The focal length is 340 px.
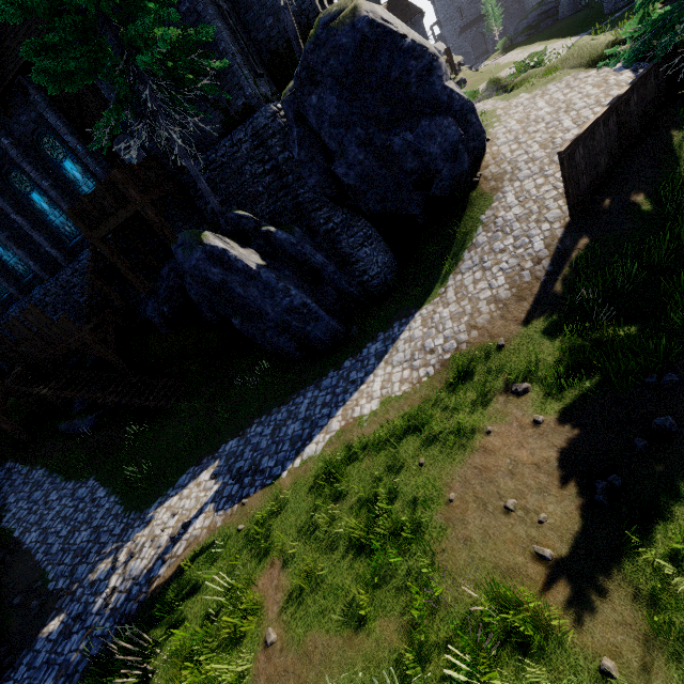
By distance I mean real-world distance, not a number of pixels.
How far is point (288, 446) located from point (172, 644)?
5043 millimetres

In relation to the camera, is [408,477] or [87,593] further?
[87,593]

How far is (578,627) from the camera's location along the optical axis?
452 centimetres

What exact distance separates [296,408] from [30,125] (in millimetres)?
16947

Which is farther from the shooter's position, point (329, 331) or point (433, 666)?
point (329, 331)

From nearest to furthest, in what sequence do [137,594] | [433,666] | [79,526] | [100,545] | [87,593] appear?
[433,666] < [137,594] < [87,593] < [100,545] < [79,526]

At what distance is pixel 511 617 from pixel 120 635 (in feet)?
30.5

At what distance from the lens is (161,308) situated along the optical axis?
1700 centimetres

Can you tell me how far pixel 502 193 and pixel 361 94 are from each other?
19.3 feet

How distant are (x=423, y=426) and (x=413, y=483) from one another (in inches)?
58.4

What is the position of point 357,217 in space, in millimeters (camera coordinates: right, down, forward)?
(640, -5140, 14117)

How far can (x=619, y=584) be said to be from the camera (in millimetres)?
4625

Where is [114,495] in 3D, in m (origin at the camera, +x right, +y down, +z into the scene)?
(-8.79, 5.93, 13.23)

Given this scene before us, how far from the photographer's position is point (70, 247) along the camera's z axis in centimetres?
1820

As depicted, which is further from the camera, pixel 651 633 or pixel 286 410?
pixel 286 410

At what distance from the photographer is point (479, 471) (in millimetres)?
6945

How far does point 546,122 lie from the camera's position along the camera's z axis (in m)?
13.3

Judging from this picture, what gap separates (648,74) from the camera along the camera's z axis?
33.1 ft

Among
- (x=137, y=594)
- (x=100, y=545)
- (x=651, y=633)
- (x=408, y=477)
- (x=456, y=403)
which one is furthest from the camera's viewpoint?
(x=100, y=545)

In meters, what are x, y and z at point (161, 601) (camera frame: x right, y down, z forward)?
(-4.52, 6.51, 8.59)

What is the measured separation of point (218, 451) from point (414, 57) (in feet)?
47.8

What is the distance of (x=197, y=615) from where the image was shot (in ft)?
25.5

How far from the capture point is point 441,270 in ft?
41.0
